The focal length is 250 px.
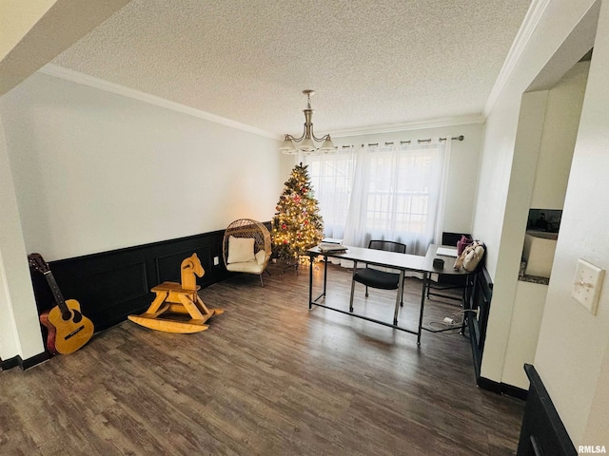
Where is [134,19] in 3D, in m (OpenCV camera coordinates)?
(-1.06, -1.31, 1.55)

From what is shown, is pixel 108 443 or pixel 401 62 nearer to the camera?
pixel 108 443

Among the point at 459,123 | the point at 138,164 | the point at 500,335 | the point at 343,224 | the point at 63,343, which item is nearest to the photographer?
the point at 500,335

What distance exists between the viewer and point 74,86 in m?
2.31

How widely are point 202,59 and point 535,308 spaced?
312 cm

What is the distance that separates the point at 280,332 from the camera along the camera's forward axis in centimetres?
264

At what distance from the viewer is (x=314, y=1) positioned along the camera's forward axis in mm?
1373

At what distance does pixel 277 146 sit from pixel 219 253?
251 centimetres

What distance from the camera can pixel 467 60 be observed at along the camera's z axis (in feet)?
6.57

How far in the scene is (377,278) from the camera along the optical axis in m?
2.77

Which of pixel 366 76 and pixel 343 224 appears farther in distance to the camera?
pixel 343 224

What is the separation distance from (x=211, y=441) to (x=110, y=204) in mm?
2416

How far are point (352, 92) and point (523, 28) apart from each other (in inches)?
56.9

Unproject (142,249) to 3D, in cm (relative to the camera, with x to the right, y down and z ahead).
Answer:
(-191, 25, 291)

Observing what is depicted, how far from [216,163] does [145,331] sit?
2.39 meters

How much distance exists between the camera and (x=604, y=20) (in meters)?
0.69

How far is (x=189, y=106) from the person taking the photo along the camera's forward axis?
127 inches

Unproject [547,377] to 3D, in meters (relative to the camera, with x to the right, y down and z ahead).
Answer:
(0.81, 0.50, 0.82)

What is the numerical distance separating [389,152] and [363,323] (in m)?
2.88

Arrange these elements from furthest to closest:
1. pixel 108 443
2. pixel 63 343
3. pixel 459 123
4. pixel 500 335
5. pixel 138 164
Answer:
pixel 459 123
pixel 138 164
pixel 63 343
pixel 500 335
pixel 108 443

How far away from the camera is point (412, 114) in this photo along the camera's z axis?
11.6ft

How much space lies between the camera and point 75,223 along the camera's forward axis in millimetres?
2385
